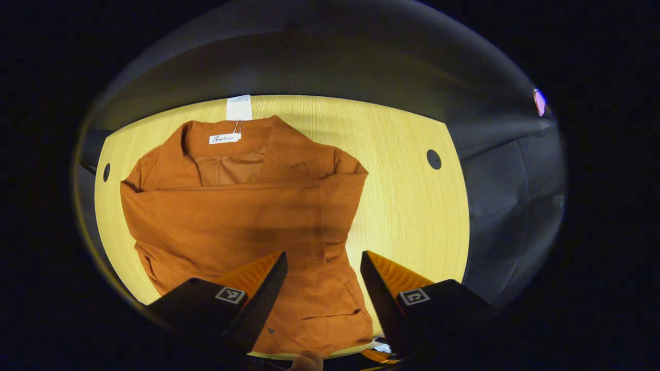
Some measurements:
Identify the one closer to the camera: the surface at column 405, row 228 or the surface at column 314, row 293. surface at column 314, row 293
Report the point-to-point distance between the surface at column 227, row 103 and the surface at column 241, row 175. I need it in cm. Just the number. 18.1
From the camera's point of view, which is nearer: the surface at column 426, row 231 or the surface at column 242, row 280? surface at column 242, row 280
